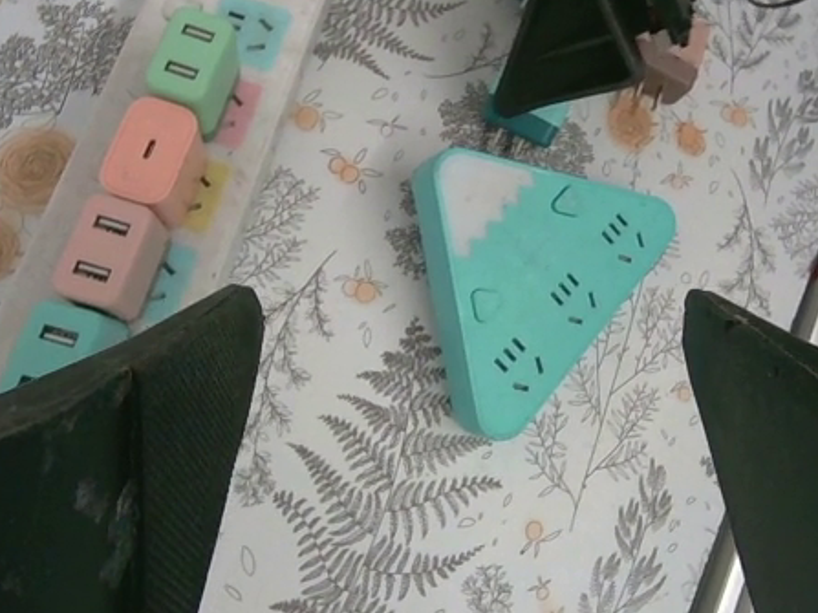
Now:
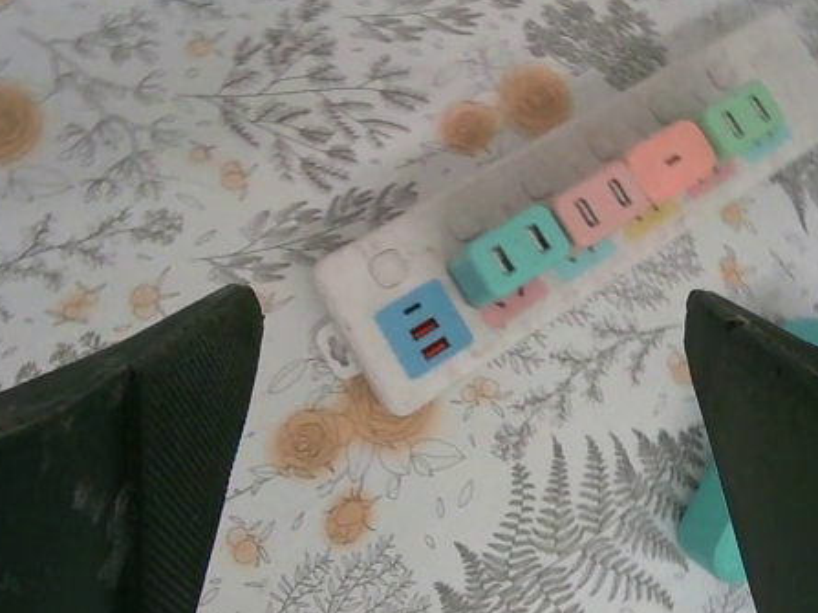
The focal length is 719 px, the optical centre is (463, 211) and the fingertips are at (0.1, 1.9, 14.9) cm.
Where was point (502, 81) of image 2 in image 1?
out of view
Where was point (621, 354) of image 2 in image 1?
[296, 323]
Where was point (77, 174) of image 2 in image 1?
out of view
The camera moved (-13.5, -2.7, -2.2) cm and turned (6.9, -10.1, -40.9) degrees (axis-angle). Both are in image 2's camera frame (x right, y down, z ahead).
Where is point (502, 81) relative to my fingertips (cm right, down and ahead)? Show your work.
Same point in image 1: out of view, so can't triangulate
Depth by eye ≈ 38.8 cm
Right of the camera = (x − centre x) × depth / focal length = (502 − 463) × 38.8 / 719 = 2.1 cm
Down from the camera = (y − centre y) × depth / focal length = (81 − 211) × 38.8 / 719 = -7.0 cm
Offset = (right, down, depth) − fingertips = (2.1, -7.0, 38.8) − (0.1, 1.9, 14.9) = (2.0, -8.9, 23.9) cm
Would the fingertips close on that exact spot? no
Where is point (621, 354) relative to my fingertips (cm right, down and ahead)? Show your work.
Same point in image 1: (296, 323)
Lens distortion: small
Corrected for the turn = (296, 323) rotated by (-6.9, 10.1, 40.9) degrees = (353, 308)
Disparity in x = 353 − 621 = -268 px
Pixels from centre = 353 − 463 = -110 px
Depth = (focal length × move right − pixels from centre × move ahead) / disparity = (719 × (-13.5) − (-110) × (-2.2)) / (-268) = (-9706.5 − 242) / (-268) = -9948.5 / (-268) = 37.1 cm
Right of the camera = (x − centre x) × depth / focal length = (621 − 463) × 37.1 / 719 = 8.2 cm
Down from the camera = (y − centre y) × depth / focal length = (354 − 211) × 37.1 / 719 = 7.4 cm
Offset = (right, down, depth) − fingertips = (8.2, 7.4, 37.1) − (0.1, 1.9, 14.9) = (8.1, 5.5, 22.2) cm
Would the fingertips close on that exact spot? no
